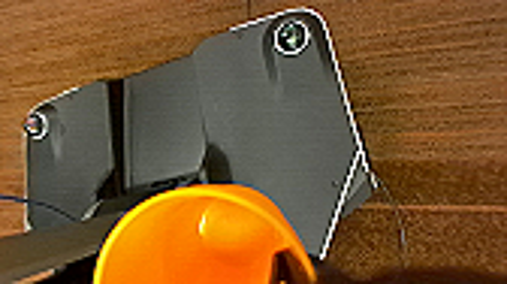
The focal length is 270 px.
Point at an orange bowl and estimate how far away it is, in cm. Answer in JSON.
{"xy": [200, 246], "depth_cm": 15.6}
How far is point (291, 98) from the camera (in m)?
0.42
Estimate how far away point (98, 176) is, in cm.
51.7
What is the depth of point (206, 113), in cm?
46.1
